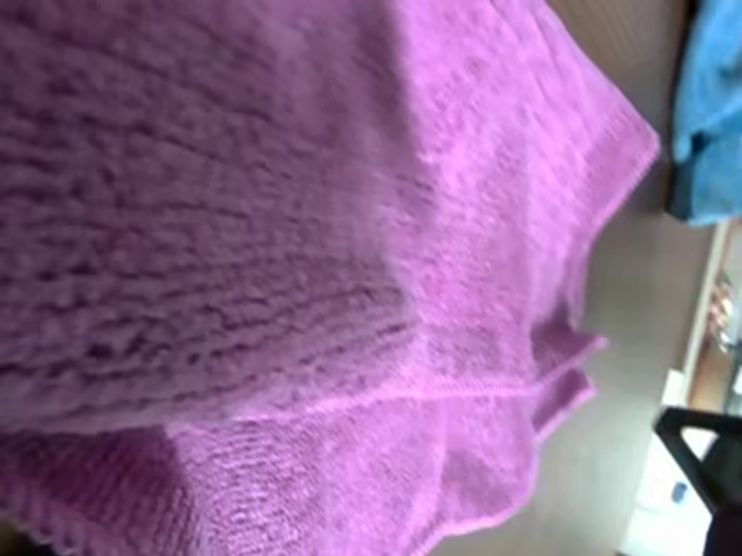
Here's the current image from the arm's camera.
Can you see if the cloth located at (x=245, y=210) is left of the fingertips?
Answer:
yes
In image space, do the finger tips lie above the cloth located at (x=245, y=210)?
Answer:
no
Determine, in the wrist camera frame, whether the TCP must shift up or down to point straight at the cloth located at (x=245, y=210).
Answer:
up
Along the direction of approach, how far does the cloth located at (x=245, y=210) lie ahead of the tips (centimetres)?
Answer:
2.7 centimetres
